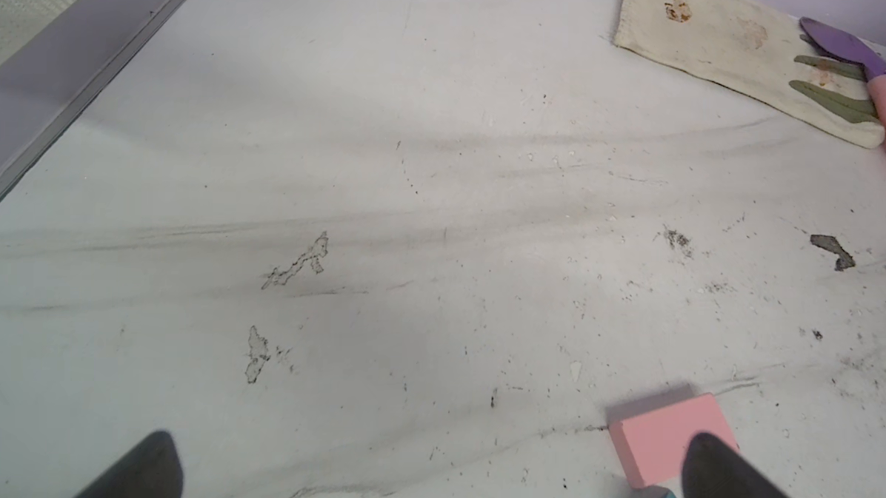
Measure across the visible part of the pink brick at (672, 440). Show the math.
Actual size: about 6.3 cm
Edge pixels: (619, 458), (727, 422)
Apparent size = sqrt((727 - 619)^2 + (458 - 422)^2) = 114 px
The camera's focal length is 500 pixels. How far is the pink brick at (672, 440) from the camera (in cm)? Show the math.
Distance from the camera = focal length * actual size / apparent size = 500 * 6.3 / 114 = 27.6 cm
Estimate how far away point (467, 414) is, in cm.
26.7
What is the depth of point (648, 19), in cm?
46.6
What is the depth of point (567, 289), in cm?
31.5
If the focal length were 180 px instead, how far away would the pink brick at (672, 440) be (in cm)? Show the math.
Distance from the camera = focal length * actual size / apparent size = 180 * 6.3 / 114 = 9.9 cm
